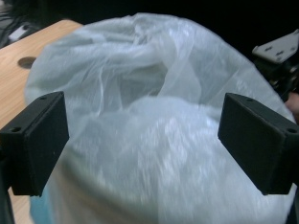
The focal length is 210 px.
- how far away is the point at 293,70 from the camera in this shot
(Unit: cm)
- Close to 33.9 centimeters.
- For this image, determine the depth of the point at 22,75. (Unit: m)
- It's about 0.412 meters away.
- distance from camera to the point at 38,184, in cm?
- The depth is 7.3 centimeters.
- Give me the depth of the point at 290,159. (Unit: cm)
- Close to 7.5 centimeters.
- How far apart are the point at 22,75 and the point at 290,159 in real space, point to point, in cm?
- It's about 47.0 centimeters.
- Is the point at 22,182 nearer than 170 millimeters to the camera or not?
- yes
